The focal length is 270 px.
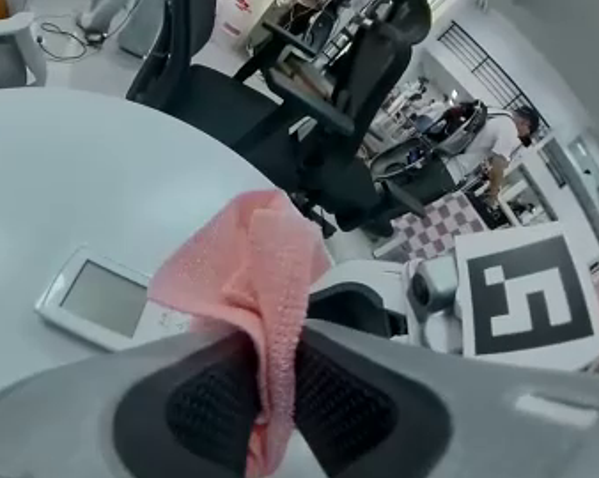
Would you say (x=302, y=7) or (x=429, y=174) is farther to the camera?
(x=302, y=7)

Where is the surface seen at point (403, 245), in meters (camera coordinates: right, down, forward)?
(0.747, 0.056, 1.899)

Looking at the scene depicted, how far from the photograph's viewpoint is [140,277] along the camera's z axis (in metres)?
0.164

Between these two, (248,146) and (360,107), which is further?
(360,107)

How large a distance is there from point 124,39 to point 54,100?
178.5 cm

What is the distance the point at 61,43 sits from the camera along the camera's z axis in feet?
3.028

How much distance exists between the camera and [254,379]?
0.105 m

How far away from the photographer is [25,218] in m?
0.127

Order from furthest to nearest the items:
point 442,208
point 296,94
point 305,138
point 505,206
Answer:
point 505,206
point 442,208
point 305,138
point 296,94

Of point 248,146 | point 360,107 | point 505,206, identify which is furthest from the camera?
point 505,206

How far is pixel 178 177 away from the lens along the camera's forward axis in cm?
24.2

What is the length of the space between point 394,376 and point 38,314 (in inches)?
7.18

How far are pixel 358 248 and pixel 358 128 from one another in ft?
4.132

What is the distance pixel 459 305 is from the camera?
0.121m

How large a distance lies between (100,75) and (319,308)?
169.4 cm

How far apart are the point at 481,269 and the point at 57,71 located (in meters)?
1.716

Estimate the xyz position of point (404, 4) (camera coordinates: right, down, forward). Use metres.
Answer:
(0.349, -0.708, 0.615)

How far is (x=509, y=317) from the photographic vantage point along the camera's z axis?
0.335 feet

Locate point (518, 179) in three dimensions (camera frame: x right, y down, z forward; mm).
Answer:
(2374, -551, 2441)

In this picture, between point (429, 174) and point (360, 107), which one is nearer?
point (360, 107)

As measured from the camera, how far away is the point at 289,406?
0.357 ft

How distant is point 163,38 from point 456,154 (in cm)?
200.5

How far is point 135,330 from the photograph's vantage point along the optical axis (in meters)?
0.144
